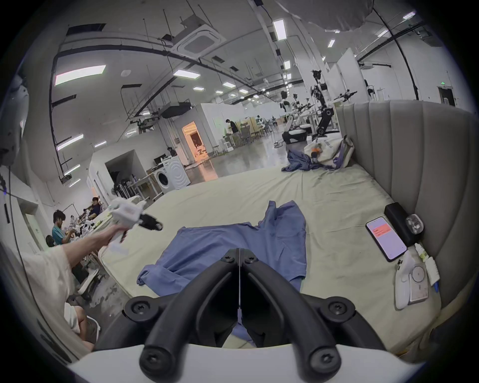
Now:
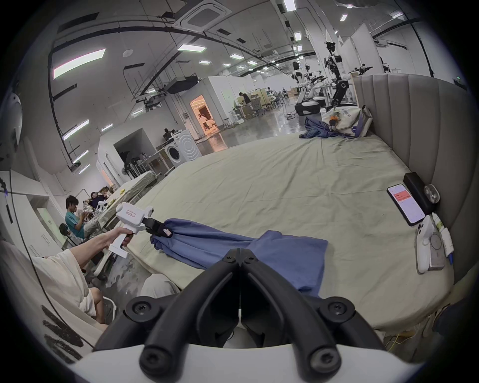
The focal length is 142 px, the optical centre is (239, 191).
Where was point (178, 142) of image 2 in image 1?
[167, 168]
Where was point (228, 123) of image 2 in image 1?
[218, 150]
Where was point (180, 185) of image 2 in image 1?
[165, 216]
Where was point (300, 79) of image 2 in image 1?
[288, 108]
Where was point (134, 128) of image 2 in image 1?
[126, 148]
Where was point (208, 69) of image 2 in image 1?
[201, 96]
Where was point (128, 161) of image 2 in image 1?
[118, 181]
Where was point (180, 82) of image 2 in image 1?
[173, 107]
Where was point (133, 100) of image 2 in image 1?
[127, 121]
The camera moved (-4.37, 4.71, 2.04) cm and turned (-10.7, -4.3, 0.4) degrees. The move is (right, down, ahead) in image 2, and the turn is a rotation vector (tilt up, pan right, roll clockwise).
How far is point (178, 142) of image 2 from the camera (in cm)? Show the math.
Match in image 1: (167, 168)
Lens distortion: too large to triangulate
Depth ≈ 302.1 cm
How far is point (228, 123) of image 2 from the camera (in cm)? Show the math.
Match in image 1: (218, 150)
Lens distortion: too large to triangulate
Depth ≈ 654.7 cm
